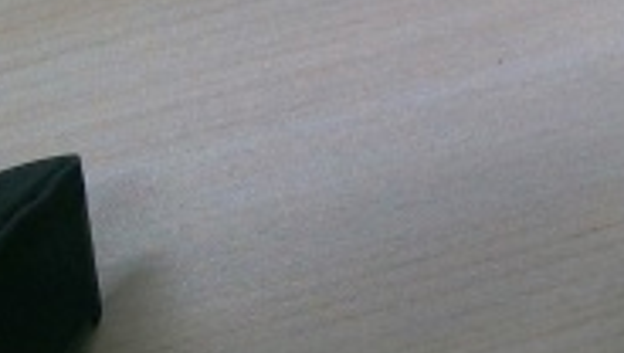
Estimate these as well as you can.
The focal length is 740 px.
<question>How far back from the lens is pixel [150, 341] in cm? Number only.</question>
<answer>10</answer>
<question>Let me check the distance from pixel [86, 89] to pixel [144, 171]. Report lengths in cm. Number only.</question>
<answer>2</answer>
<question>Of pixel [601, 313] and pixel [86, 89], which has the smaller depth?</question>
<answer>pixel [601, 313]</answer>
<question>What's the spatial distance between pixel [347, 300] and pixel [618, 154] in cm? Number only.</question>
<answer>5</answer>
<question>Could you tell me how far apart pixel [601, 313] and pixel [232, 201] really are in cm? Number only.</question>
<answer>6</answer>
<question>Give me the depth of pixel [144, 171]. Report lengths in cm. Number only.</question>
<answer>11</answer>
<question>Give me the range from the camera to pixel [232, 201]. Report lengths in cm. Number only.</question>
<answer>11</answer>
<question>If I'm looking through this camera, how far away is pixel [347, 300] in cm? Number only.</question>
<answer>10</answer>
